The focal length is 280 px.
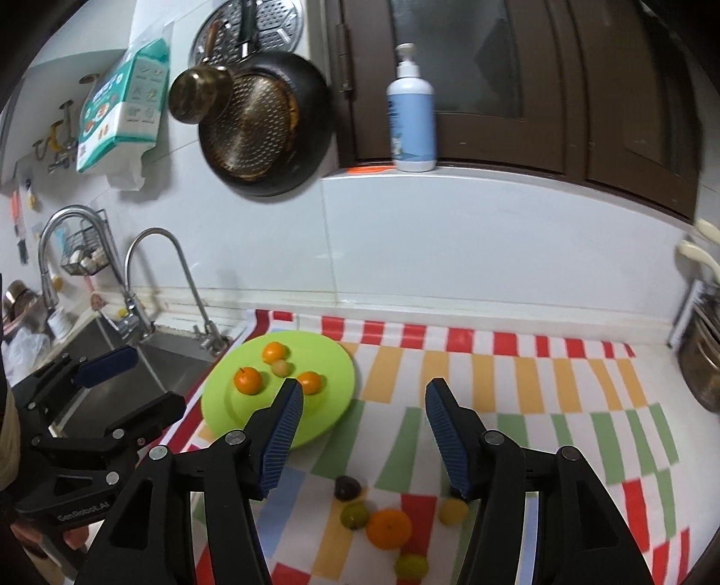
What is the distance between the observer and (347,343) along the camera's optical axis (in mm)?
441

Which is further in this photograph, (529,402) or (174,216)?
(174,216)

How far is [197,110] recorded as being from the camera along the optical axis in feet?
0.776

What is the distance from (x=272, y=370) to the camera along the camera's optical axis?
1.231ft

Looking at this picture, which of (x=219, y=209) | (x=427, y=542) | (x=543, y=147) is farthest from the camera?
(x=219, y=209)

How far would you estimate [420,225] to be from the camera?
0.362 m

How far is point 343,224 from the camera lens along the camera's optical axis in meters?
0.386

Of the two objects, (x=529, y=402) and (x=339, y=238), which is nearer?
(x=529, y=402)

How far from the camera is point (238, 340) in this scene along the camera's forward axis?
46.6 centimetres

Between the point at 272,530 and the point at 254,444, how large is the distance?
0.737ft

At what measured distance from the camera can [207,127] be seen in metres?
0.287

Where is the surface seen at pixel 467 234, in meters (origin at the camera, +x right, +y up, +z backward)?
(0.142, 0.104, -0.353)

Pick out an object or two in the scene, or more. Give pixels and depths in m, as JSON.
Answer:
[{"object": "green plate", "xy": [335, 356], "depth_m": 0.392}, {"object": "big orange", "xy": [388, 529], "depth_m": 0.178}]

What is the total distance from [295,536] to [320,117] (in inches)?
18.35

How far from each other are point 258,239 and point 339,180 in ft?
0.570

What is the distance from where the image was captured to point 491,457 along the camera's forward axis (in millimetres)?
68

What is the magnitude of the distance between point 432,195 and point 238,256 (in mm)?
345

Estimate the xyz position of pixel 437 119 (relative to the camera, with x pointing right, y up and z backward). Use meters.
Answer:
(0.107, 0.279, -0.326)
